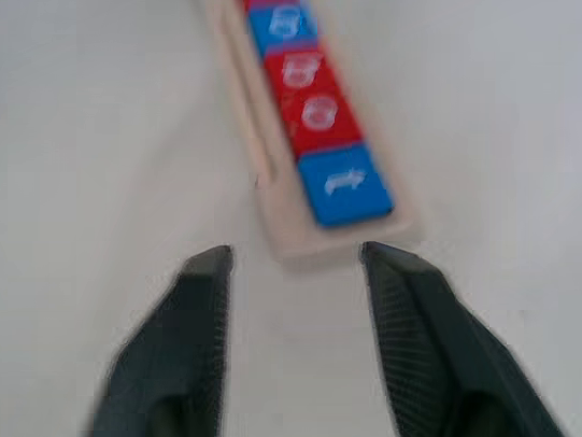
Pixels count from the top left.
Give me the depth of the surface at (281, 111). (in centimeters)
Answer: about 17.8 centimeters
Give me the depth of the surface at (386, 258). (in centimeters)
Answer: about 8.6 centimeters
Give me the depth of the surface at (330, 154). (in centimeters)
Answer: about 16.6 centimeters
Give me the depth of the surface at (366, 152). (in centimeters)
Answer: about 16.8 centimeters
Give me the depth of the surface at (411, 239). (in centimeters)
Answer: about 16.5 centimeters
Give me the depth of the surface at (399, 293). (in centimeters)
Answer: about 7.7 centimeters
